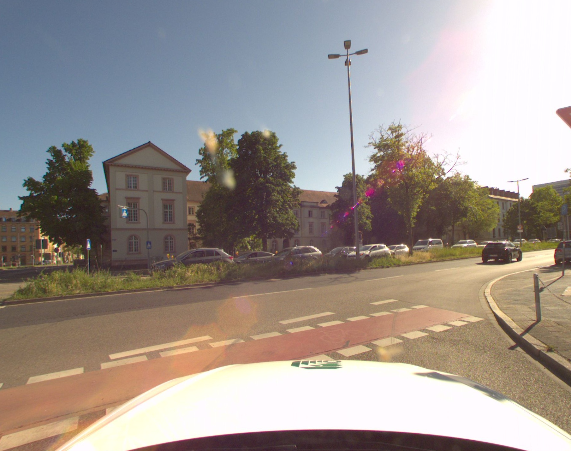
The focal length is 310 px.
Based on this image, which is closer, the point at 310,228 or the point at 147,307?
the point at 147,307

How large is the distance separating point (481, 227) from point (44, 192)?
8000 centimetres

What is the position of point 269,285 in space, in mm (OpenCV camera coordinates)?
(-604, 2378, 12202)

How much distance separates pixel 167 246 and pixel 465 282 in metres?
37.3

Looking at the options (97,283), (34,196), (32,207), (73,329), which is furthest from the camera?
(34,196)

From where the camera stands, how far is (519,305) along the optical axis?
683 cm

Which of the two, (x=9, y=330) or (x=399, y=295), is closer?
(x=9, y=330)

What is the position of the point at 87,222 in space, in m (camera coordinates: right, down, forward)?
(-21.90, -0.18, 36.42)

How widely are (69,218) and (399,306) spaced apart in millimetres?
41616

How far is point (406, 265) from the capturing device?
2058cm

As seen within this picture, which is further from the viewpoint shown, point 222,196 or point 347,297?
point 222,196

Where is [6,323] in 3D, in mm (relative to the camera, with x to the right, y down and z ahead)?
(-6119, 2157, 7218)

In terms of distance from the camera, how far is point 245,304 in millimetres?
8346

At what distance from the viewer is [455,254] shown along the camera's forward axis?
83.8 ft

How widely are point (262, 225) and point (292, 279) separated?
26208mm

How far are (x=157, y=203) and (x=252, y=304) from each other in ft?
120

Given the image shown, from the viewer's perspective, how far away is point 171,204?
42.1 metres

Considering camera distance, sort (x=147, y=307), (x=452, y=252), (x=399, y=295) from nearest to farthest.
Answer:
(x=147, y=307) → (x=399, y=295) → (x=452, y=252)

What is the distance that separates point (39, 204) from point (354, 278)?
35.5m

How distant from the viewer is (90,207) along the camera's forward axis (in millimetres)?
37471

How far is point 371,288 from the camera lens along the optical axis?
10675 mm

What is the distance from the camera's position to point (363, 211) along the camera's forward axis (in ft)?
139

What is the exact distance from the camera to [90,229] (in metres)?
37.0
